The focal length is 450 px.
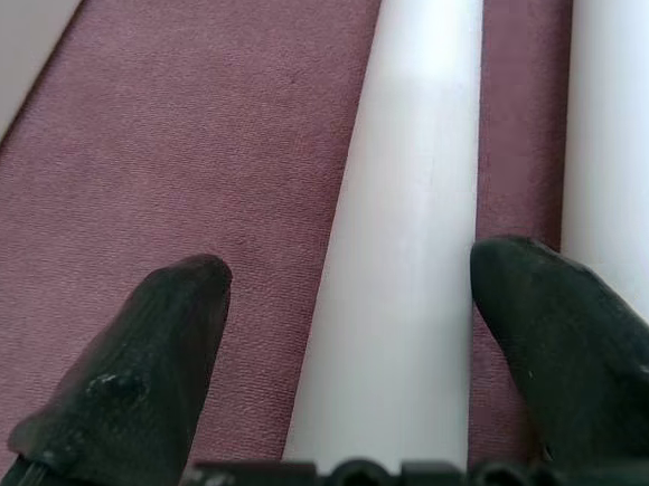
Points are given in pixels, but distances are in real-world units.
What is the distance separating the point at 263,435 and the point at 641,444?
83mm

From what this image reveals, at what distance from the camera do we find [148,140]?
0.150m

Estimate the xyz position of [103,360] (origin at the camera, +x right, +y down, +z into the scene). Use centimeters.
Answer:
(-3.0, 1.6, 6.0)

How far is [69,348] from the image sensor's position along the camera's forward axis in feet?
0.414

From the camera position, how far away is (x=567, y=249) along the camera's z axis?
0.109 m

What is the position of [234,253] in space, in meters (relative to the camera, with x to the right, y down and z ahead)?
(-0.027, 0.003, 0.134)

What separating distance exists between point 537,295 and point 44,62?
0.180m

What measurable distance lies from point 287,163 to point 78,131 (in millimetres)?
74

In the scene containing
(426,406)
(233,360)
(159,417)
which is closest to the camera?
(159,417)

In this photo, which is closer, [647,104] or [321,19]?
[647,104]

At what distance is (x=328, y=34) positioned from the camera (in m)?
0.165

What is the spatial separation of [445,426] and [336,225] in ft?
0.164

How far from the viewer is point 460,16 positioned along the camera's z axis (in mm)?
127

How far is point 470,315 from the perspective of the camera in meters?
0.101

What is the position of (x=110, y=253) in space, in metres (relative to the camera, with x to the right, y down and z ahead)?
(-0.066, 0.003, 0.136)

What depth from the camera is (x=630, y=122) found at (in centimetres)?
11.1

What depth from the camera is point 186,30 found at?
0.555ft

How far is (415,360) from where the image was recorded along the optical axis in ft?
0.297

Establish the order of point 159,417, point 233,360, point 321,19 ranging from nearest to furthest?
point 159,417 → point 233,360 → point 321,19

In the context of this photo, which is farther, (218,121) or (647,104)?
(218,121)

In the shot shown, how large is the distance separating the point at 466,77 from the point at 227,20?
98mm

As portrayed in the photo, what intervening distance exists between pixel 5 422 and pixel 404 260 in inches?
4.52

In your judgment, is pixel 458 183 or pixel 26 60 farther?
pixel 26 60
